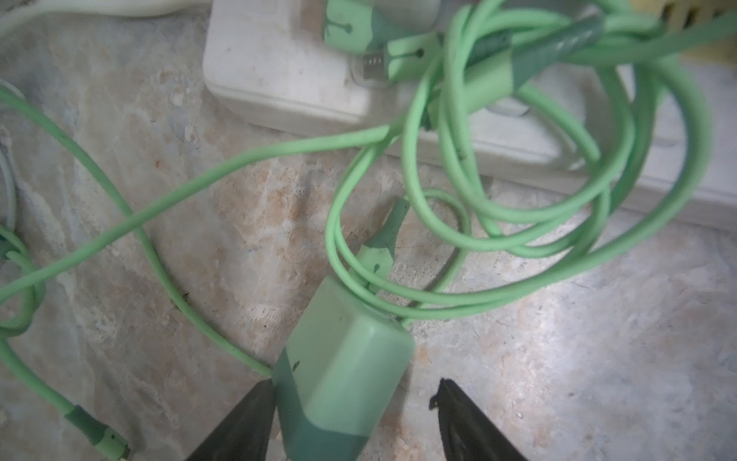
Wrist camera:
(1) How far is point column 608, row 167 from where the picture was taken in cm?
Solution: ~6.6cm.
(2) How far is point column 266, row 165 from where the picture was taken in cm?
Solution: ~11.4cm.
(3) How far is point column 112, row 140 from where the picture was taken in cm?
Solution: ~12.2cm.
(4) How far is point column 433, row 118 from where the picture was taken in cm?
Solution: ~6.5cm.
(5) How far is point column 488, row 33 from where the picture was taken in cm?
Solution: ~6.2cm.
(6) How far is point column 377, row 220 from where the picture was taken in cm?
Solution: ~11.0cm.
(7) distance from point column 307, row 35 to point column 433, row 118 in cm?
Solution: ~5.2cm.
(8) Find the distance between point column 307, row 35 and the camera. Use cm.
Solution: ~8.4cm.
